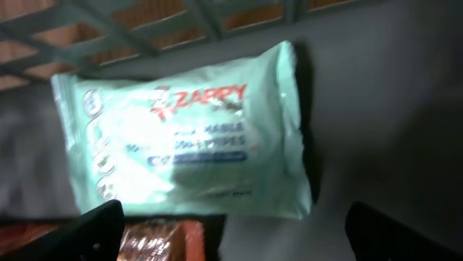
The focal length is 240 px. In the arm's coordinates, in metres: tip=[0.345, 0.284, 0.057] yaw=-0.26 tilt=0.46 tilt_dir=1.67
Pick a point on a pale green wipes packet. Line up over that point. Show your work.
Pale green wipes packet: at (184, 134)
Going straight down, the gripper lands at: (236, 201)
Offset right in the picture ≈ -0.024 m
Offset up in the picture ≈ 0.032 m
Picture right, in the arm's axes = (cos(yaw), sin(yaw)) = (cos(-0.26), sin(-0.26)) = (0.966, -0.257)
Picture up, in the arm's axes = (-sin(yaw), cos(yaw)) = (0.257, 0.966)
Move = offset right × picture right + offset up × picture up = -0.024 × (0.966, -0.257) + 0.032 × (0.257, 0.966) = (-0.015, 0.037) m
Target = tip + move = (0.345, 0.284) + (-0.015, 0.037) = (0.330, 0.321) m
Length of the move = √((-0.015)² + 0.037²) = 0.040 m
Lined up already (within 0.02 m)? 0.040 ≥ 0.02, so no
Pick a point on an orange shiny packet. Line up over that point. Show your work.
Orange shiny packet: at (163, 243)
Going straight down, the gripper lands at: (236, 201)
Offset right in the picture ≈ -0.035 m
Offset up in the picture ≈ -0.022 m
Picture right, in the arm's axes = (cos(yaw), sin(yaw)) = (cos(-0.26), sin(-0.26)) = (0.966, -0.257)
Picture up, in the arm's axes = (-sin(yaw), cos(yaw)) = (0.257, 0.966)
Move = offset right × picture right + offset up × picture up = -0.035 × (0.966, -0.257) + (-0.022) × (0.257, 0.966) = (-0.039, -0.012) m
Target = tip + move = (0.345, 0.284) + (-0.039, -0.012) = (0.306, 0.272) m
Length of the move = √((-0.039)² + (-0.012)²) = 0.041 m
Lined up already (within 0.02 m)? 0.041 ≥ 0.02, so no
